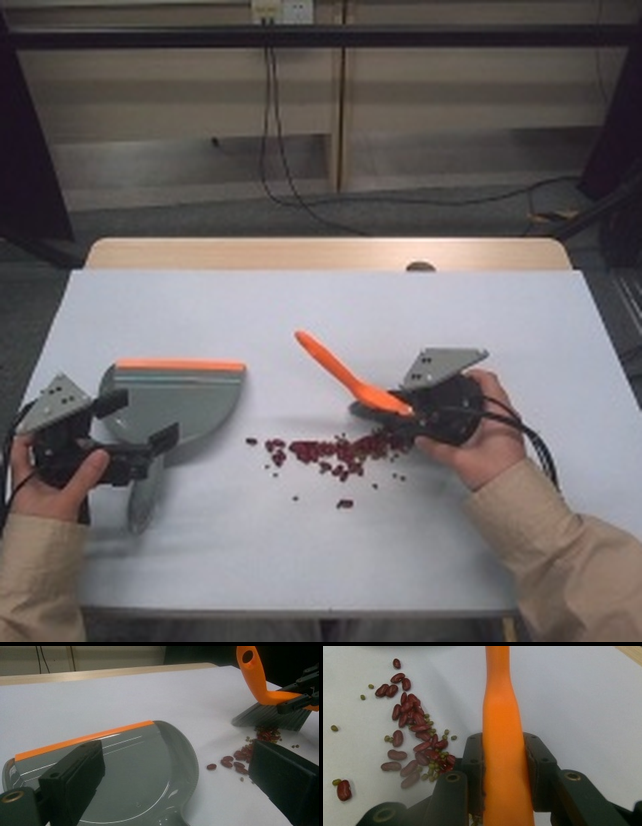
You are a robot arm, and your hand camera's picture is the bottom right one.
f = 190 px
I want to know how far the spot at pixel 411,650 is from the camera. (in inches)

Depth: 8.7 inches.

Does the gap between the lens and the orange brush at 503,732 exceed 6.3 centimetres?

yes

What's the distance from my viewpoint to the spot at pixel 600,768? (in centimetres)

About 17.1 centimetres from the camera.

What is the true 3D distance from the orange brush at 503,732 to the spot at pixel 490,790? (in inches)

1.0 inches

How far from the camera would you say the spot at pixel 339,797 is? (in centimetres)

It's about 13.0 centimetres away.

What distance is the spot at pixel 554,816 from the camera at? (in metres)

That's 0.072 metres.

